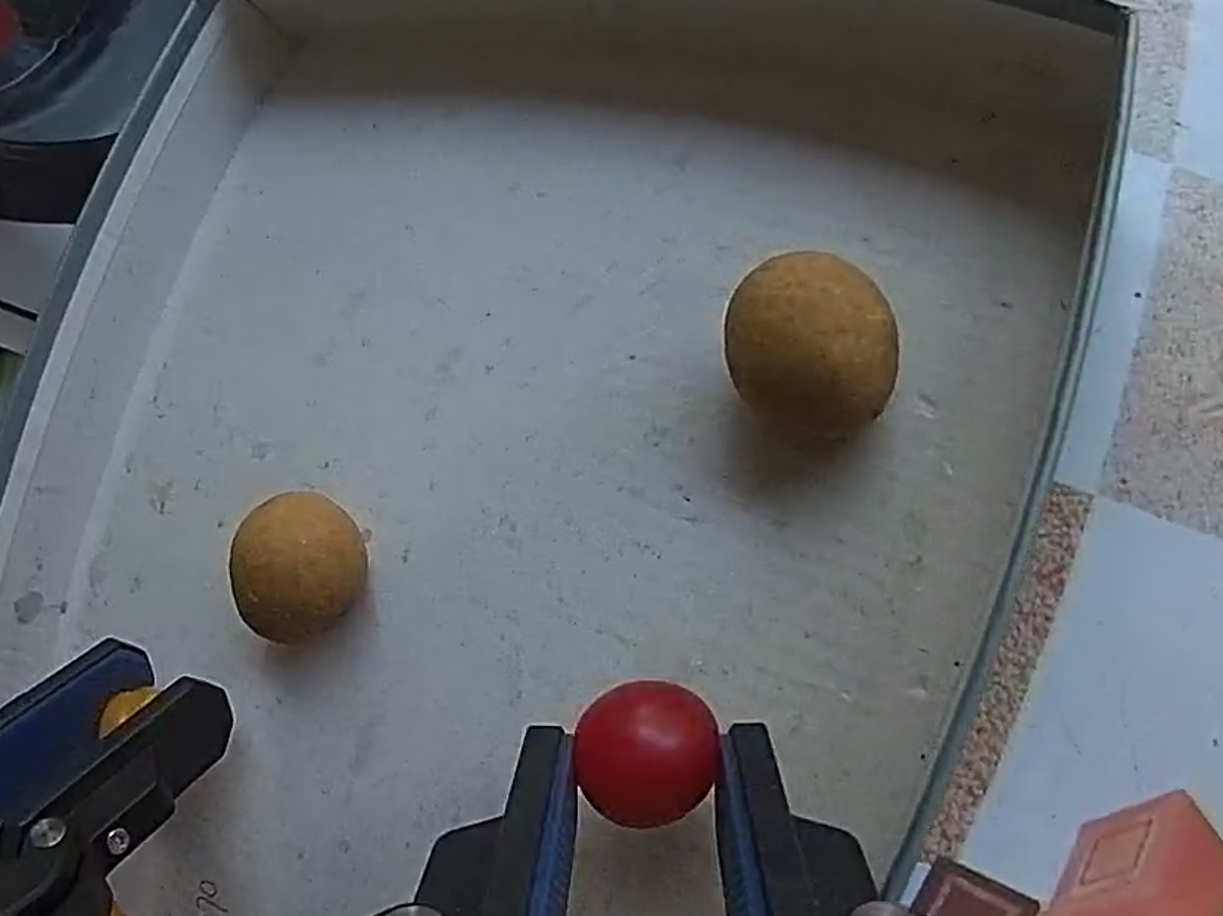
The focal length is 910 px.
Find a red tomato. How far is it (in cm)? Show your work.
Position in the image: (641, 742)
Edge pixels: (646, 681), (646, 826)
Size in the image = 826 - 681 = 145 px
Real size ~ 2.0 cm
Depth = focal length * real size / size in the image = 910 * 2.0 / 145 = 12.6 cm
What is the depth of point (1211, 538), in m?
0.12
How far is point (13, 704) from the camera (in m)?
0.15
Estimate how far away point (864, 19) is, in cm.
13.6
